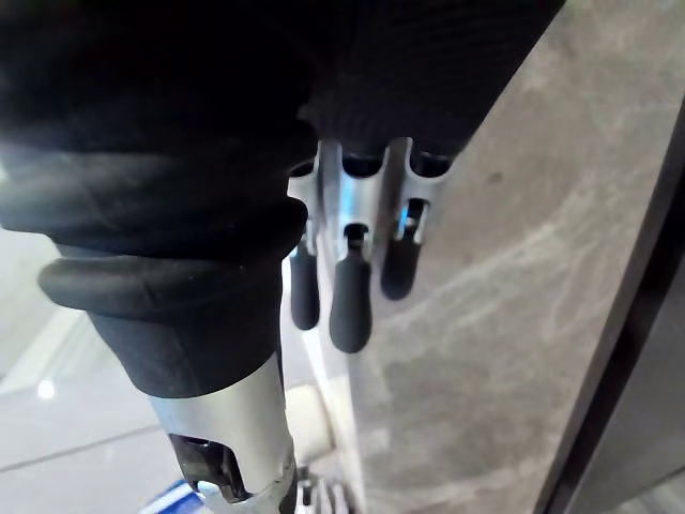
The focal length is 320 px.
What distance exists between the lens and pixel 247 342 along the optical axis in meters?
0.07

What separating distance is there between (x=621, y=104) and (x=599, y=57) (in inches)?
1.18

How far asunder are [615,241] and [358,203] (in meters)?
0.17

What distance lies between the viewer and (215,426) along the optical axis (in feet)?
0.24

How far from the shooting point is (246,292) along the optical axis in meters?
0.06

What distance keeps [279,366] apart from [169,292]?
1.52 inches

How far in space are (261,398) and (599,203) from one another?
0.612 ft

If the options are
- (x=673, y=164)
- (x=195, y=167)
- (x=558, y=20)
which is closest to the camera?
(x=195, y=167)

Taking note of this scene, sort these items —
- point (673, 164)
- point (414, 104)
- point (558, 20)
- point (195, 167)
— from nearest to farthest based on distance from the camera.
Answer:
point (195, 167) → point (414, 104) → point (558, 20) → point (673, 164)

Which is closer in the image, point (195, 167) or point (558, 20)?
point (195, 167)

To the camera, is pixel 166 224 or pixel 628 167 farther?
pixel 628 167

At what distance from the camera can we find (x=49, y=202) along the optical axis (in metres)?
0.04

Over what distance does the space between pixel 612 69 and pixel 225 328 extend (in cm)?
16.6

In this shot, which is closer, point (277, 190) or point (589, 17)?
point (277, 190)

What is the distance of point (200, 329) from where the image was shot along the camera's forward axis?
0.203 ft

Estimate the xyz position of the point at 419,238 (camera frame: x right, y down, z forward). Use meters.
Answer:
(0.032, -0.012, 0.121)

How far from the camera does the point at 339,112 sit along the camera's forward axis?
0.07 m

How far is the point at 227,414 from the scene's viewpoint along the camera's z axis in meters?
0.07

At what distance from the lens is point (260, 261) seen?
0.197ft

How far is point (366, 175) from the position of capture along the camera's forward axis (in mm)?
99

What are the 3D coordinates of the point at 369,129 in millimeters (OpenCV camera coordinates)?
(9, -33, 76)

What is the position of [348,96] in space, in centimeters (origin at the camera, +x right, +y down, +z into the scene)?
(0.3, -3.5, 6.5)

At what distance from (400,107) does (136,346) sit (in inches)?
2.85
